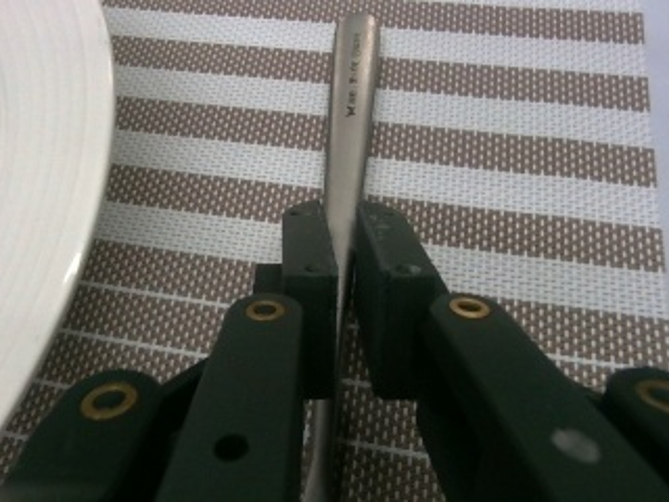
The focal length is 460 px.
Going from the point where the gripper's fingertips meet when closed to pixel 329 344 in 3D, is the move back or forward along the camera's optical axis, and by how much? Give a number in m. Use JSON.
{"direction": "back", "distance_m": 0.036}

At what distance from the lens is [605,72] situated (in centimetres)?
13.2

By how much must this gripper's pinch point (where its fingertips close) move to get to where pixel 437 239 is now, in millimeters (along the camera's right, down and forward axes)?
(24, -9, 4)

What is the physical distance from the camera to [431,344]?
0.071m

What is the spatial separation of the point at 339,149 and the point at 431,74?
4.2 cm

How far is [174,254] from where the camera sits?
0.381ft

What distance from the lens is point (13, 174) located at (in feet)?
0.305

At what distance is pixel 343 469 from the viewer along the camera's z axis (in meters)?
0.099

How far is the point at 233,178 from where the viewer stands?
12.3cm

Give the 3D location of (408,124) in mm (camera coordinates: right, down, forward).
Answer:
(20, -35, 128)

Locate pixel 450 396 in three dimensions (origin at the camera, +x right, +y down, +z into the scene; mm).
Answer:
(17, 21, 67)

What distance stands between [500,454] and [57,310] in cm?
7.0

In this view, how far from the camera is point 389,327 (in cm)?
7.8

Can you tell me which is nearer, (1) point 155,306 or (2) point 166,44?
(1) point 155,306

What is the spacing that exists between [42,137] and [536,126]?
0.400ft

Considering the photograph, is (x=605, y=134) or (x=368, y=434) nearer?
(x=368, y=434)

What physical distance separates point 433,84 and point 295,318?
94mm

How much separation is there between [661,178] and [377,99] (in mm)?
76

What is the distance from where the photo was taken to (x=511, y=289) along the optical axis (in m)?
0.112

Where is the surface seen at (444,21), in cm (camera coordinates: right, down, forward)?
(3.3, -7.0, 14.0)

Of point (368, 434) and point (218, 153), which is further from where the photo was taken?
point (218, 153)

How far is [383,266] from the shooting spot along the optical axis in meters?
0.077

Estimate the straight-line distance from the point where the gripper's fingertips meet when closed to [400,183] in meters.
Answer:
0.030

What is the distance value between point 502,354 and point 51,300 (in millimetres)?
73

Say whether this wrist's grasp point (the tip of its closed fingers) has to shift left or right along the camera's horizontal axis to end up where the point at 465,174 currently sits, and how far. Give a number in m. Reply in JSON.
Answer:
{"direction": "right", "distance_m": 0.033}
